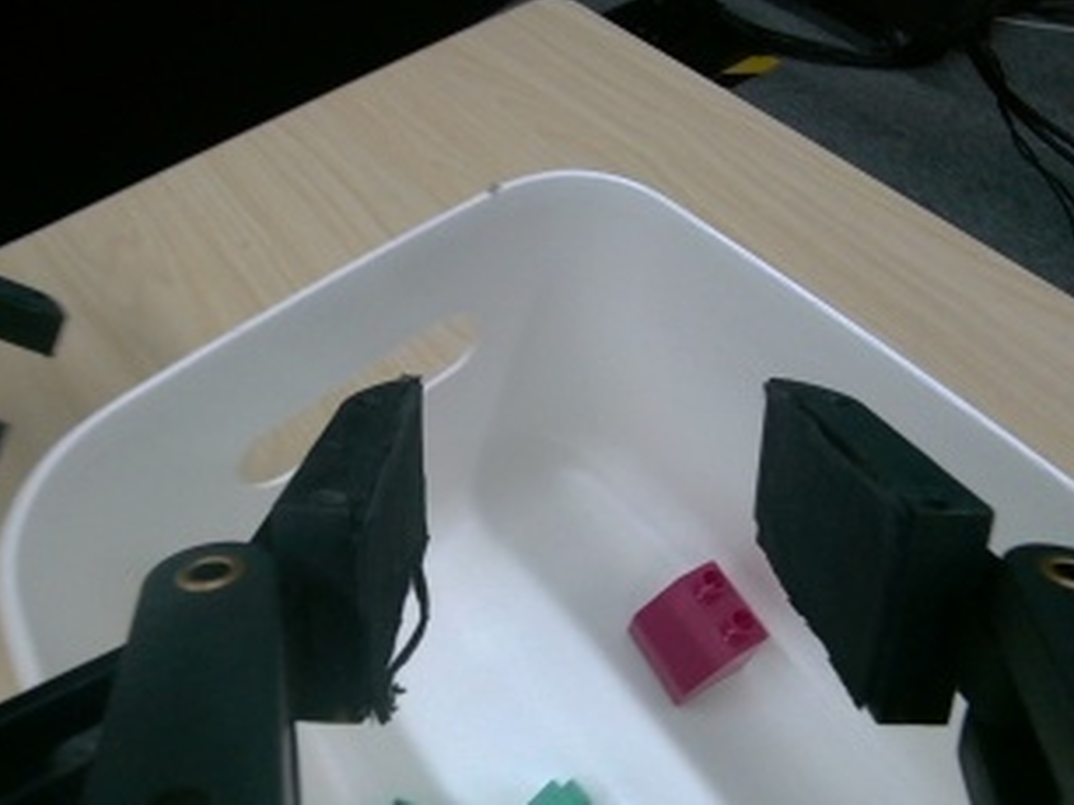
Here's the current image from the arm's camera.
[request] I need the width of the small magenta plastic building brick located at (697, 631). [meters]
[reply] 0.040
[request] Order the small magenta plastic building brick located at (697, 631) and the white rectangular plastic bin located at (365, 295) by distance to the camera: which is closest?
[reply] white rectangular plastic bin
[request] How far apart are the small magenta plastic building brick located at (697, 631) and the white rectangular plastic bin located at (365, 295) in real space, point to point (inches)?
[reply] 6.1
